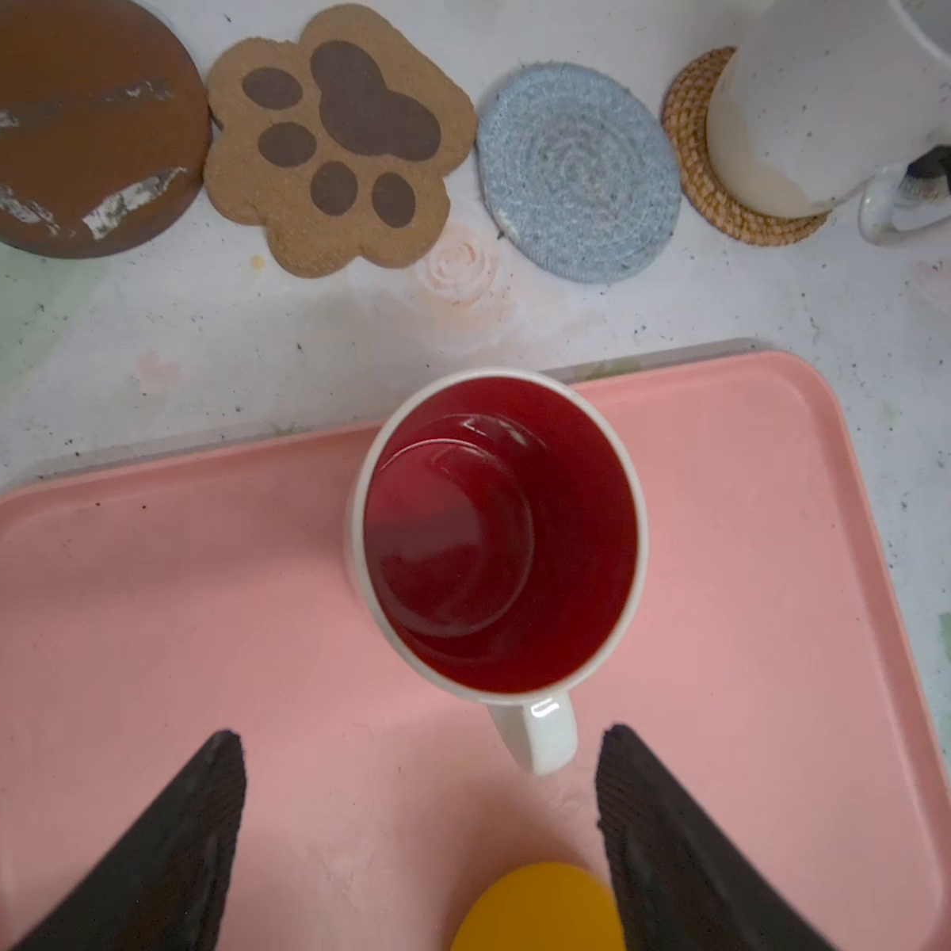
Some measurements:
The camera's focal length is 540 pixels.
wrist-cam fingertip alignment to the bare brown disc - Left 14.3 centimetres, then up 10.3 centimetres.
TCP centering move for the grey-blue round - Right 7.8 centimetres, then up 8.7 centimetres.
the red-inside cup left/right of gripper - Right.
the grey-blue round ahead of fingertips along the gripper's axis - 22.8 centimetres.
